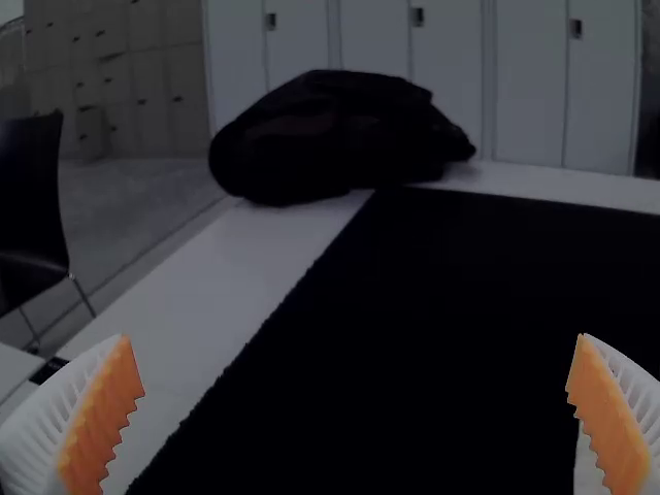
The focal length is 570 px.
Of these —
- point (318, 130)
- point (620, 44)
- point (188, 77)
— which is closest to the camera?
point (318, 130)

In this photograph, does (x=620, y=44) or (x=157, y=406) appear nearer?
(x=157, y=406)

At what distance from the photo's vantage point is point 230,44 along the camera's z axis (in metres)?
3.375

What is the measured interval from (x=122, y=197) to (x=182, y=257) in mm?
2856

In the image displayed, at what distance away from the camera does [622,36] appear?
8.976ft

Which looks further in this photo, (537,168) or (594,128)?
(594,128)

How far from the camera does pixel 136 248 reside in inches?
99.86

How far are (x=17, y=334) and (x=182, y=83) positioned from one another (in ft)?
7.340

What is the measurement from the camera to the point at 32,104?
387.8cm

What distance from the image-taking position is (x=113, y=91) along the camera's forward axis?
3675mm

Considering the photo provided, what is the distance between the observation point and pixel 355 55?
3.235 meters

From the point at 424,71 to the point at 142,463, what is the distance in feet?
10.251

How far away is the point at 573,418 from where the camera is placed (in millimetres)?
394

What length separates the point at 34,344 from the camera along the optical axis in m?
1.856

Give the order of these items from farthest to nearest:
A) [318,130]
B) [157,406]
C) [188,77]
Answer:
1. [188,77]
2. [318,130]
3. [157,406]

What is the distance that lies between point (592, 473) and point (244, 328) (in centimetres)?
35.7

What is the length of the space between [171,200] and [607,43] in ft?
8.897

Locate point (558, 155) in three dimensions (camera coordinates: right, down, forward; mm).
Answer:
(1193, -616, 3189)

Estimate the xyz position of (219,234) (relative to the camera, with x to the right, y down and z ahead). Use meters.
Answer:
(-0.196, -0.032, 0.774)

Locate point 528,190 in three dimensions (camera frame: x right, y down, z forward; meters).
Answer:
(0.284, -0.113, 0.917)

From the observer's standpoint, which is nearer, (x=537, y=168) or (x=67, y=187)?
(x=537, y=168)

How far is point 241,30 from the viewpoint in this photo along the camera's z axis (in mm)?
3319

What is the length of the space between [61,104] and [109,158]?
0.669 meters
